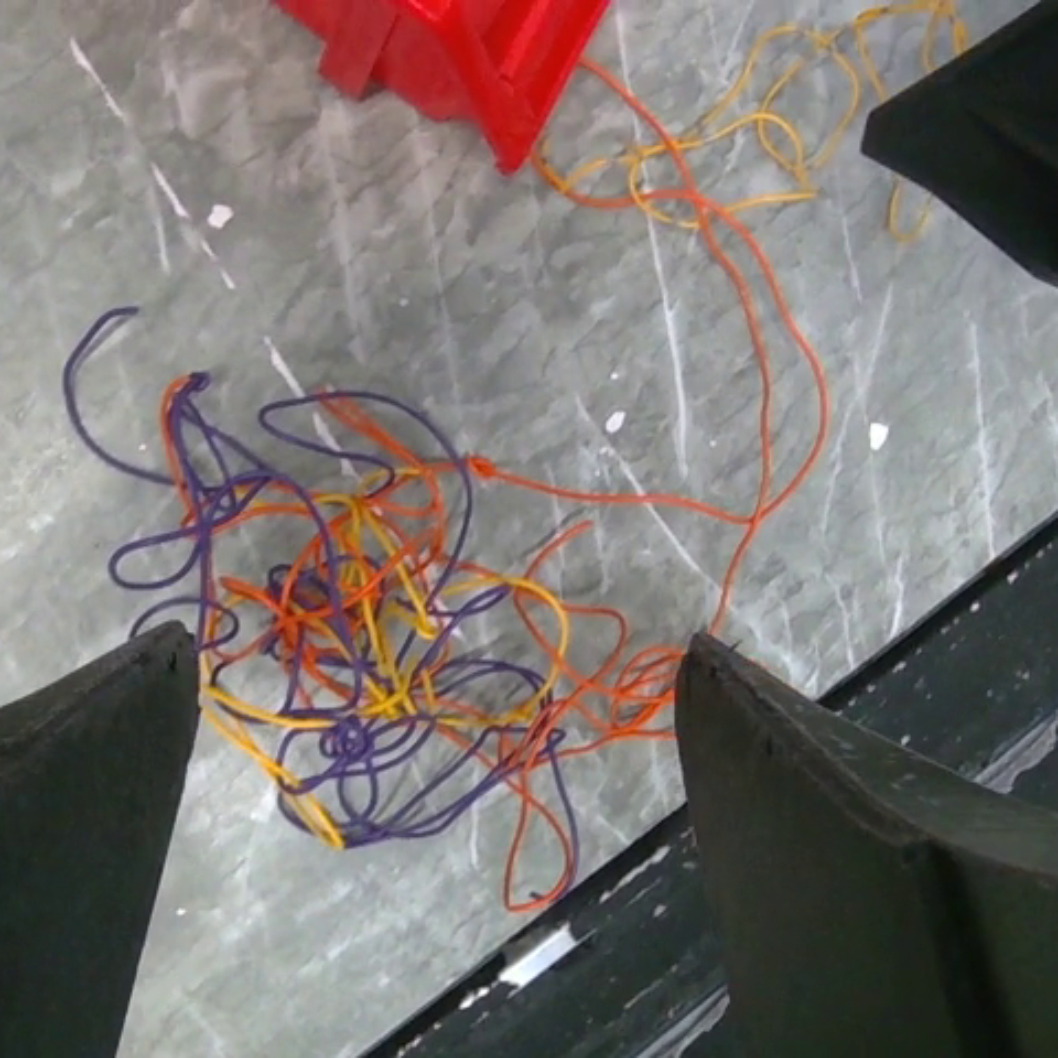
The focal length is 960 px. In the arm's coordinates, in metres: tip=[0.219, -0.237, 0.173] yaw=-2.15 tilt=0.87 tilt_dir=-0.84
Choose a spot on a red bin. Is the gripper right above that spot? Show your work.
Red bin: pixel (474, 56)
Spot straight below the gripper: (312, 560)
Error right in the picture ≈ 0.031 m
Error up in the picture ≈ 0.130 m
Picture right, in the arm's axes = (cos(yaw), sin(yaw)) = (cos(-2.15), sin(-2.15)) = (-0.547, -0.837)
Picture up, in the arm's axes = (-sin(yaw), cos(yaw)) = (0.837, -0.547)
Move = error right × picture right + error up × picture up = 0.031 × (-0.547, -0.837) + 0.130 × (0.837, -0.547) = (0.092, -0.097) m
Goal = tip + move = (0.219, -0.237) + (0.092, -0.097) = (0.311, -0.334) m
Length of the move = √(0.092² + (-0.097)²) = 0.134 m
Lined up (within 0.02 m)? 0.134 ≥ 0.02, so no
